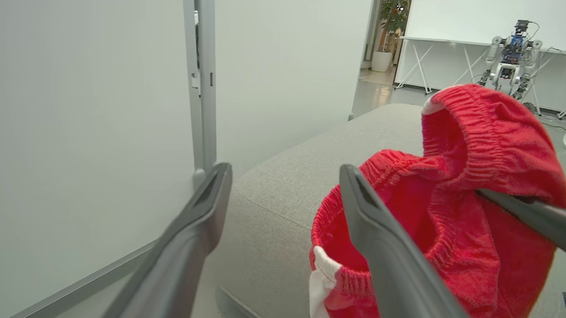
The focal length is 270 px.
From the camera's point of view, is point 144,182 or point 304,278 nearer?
point 304,278

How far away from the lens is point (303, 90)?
1072 mm

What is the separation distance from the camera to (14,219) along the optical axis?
0.448m

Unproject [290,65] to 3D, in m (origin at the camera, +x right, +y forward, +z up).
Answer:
(0.027, 0.952, 0.332)

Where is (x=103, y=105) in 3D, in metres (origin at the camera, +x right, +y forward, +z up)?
(-0.352, 0.518, 0.106)

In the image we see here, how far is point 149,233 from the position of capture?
0.693 m

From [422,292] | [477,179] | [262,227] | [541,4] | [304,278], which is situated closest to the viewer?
[422,292]

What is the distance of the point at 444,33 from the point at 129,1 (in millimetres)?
4015

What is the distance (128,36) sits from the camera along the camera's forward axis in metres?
0.516

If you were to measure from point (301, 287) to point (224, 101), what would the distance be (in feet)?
1.783

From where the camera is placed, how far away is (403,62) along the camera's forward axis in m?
3.906

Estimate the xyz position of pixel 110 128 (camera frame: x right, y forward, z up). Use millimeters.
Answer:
(-353, 540, 64)

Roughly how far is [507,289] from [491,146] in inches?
3.13

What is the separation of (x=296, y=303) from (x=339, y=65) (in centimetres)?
107.8

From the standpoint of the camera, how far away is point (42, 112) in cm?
43.9

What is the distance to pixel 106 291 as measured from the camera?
2.101 feet

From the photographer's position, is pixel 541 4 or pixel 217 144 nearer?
pixel 217 144

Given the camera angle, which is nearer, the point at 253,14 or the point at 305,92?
the point at 253,14

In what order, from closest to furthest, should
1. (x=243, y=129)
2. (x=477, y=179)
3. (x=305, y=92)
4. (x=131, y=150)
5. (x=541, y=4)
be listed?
(x=477, y=179) < (x=131, y=150) < (x=243, y=129) < (x=305, y=92) < (x=541, y=4)

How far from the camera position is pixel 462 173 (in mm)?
135

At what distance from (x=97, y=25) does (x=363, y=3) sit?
116.1 cm

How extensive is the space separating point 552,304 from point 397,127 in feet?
1.898

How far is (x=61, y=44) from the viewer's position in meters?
0.432
